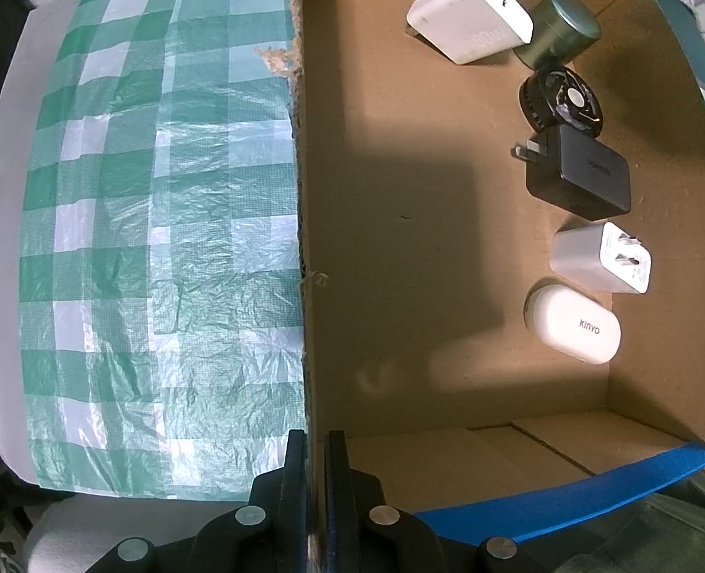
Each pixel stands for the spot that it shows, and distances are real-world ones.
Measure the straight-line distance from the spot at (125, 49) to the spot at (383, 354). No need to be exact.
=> 257 millimetres
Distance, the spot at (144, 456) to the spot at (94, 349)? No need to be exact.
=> 69 millimetres
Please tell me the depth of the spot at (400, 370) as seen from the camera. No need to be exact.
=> 200 millimetres
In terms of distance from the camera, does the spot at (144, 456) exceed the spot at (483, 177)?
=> Nope
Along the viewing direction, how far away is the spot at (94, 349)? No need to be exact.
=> 176 millimetres
